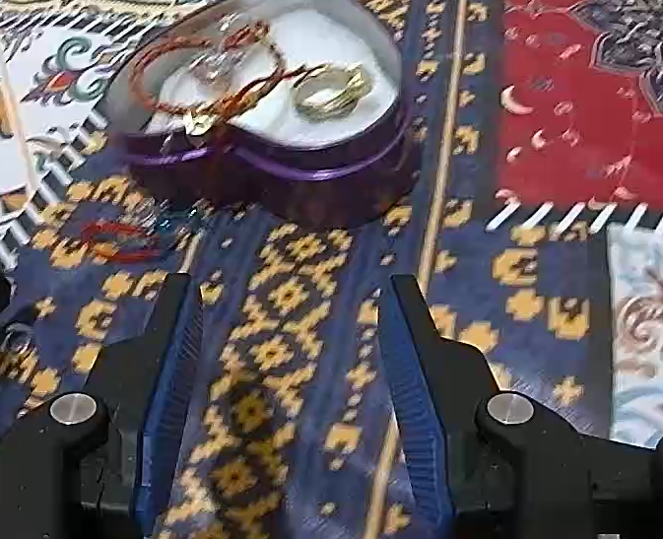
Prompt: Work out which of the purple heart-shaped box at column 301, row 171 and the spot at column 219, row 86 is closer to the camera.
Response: the purple heart-shaped box at column 301, row 171

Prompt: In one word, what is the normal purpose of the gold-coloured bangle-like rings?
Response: Adornment

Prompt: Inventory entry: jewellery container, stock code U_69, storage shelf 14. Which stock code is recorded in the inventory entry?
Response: The recorded stock code is U_69.

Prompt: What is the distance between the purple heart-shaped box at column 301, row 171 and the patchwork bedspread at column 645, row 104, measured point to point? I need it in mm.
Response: 128 mm

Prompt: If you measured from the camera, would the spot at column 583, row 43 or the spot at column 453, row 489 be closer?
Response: the spot at column 453, row 489

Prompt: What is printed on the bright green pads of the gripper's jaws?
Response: The pads are blue, not green.

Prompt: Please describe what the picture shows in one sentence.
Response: A two-jawed gripper is positioned over a colourful patterned fabric, facing an open purple container that holds several pieces of jewellery.

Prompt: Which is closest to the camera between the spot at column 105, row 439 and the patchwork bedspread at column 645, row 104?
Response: the spot at column 105, row 439

